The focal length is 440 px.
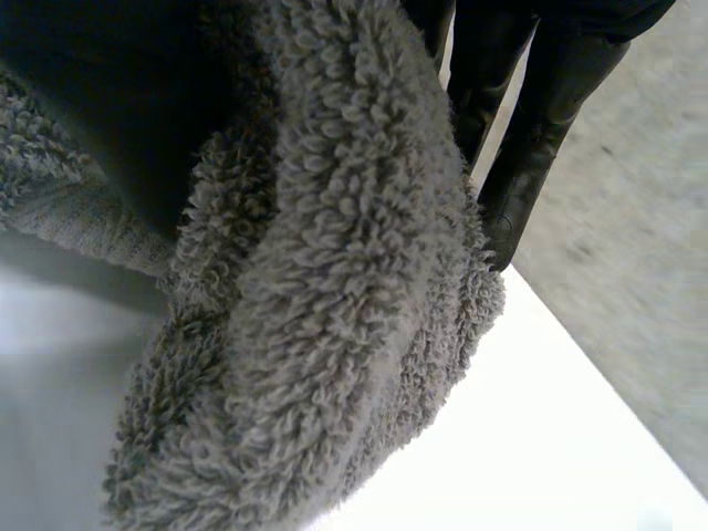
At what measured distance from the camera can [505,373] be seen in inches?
11.93

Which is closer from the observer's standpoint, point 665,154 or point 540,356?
point 540,356

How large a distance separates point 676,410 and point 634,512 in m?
0.240

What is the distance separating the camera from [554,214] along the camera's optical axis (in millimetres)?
534

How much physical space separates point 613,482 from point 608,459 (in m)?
0.029

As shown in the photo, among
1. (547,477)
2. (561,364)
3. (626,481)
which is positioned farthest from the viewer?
(561,364)

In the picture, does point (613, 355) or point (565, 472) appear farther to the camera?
point (613, 355)

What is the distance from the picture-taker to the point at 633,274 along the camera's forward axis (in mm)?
491

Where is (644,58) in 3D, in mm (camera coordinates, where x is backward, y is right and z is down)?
(-478, 326, -226)

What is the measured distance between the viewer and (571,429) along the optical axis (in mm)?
320

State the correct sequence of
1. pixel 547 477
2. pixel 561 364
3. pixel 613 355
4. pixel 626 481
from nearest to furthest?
pixel 547 477, pixel 626 481, pixel 561 364, pixel 613 355

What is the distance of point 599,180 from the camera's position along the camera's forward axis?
507 millimetres

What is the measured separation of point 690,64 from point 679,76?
0.014 metres

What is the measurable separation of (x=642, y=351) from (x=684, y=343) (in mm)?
40

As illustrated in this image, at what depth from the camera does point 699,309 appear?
0.460m

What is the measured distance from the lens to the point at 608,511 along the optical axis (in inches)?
10.66

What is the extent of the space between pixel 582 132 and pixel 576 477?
401 millimetres

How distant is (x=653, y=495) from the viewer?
350mm

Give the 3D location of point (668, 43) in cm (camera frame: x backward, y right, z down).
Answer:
(-46.6, 34.4, -23.6)

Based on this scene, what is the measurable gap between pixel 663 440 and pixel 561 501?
34.1 cm

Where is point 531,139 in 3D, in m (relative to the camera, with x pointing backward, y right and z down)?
(-0.115, 0.048, -0.032)

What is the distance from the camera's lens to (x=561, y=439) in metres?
0.294

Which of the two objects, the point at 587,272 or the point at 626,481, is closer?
the point at 626,481
